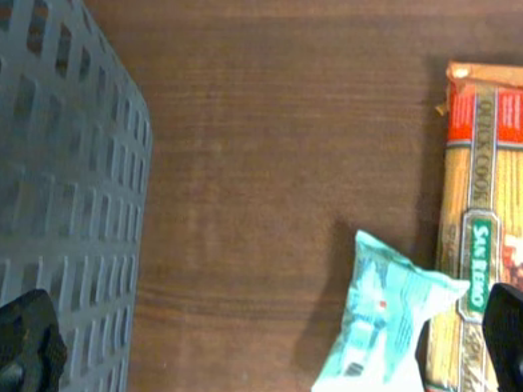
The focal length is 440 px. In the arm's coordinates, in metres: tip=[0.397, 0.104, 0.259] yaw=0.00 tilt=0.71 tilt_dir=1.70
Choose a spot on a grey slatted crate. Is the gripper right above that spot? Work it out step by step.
Grey slatted crate: at (24, 211)
Going straight down, the gripper lands at: (306, 279)
Offset right in the picture: about -0.111 m
Offset up in the picture: about 0.030 m
Picture right, in the arm's axes = (cos(yaw), sin(yaw)) = (cos(0.00), sin(0.00)) = (1.000, 0.000)
Picture up, in the arm's axes = (-sin(yaw), cos(yaw)) = (0.000, 1.000)
Move = offset right * picture right + offset up * picture up = -0.111 * (1.000, 0.000) + 0.030 * (0.000, 1.000) = (-0.111, 0.030) m
Goal = tip + move = (0.397, 0.104) + (-0.111, 0.030) = (0.286, 0.134) m
Length of the move = sqrt((-0.111)^2 + 0.030^2) = 0.115 m
Lined up (within 0.02 m)? 0.115 >= 0.02, so no
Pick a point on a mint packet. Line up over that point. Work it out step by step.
Mint packet: at (400, 292)
Going straight down, the gripper lands at: (306, 279)
Offset right in the picture: about 0.069 m
Offset up in the picture: about -0.007 m
Picture right, in the arm's axes = (cos(yaw), sin(yaw)) = (cos(0.00), sin(0.00)) = (1.000, 0.000)
Picture up, in the arm's axes = (-sin(yaw), cos(yaw)) = (0.000, 1.000)
Move = offset right * picture right + offset up * picture up = 0.069 * (1.000, 0.000) + (-0.007) * (0.000, 1.000) = (0.069, -0.007) m
Goal = tip + move = (0.397, 0.104) + (0.069, -0.007) = (0.466, 0.097) m
Length of the move = sqrt(0.069^2 + (-0.007)^2) = 0.069 m
Lined up to begin with (within 0.02 m)? 0.069 >= 0.02, so no
